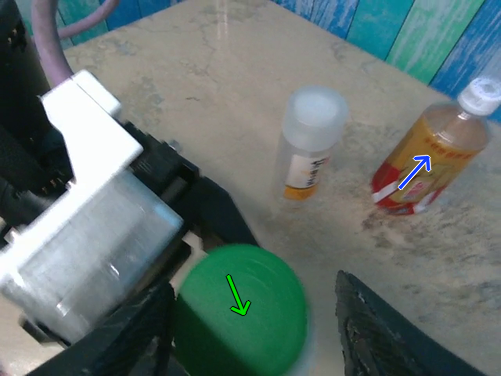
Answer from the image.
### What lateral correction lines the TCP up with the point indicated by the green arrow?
0.3cm left

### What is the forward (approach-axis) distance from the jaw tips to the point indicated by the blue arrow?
21.7cm

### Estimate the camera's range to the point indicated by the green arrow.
8.2cm

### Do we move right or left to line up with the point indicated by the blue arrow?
right

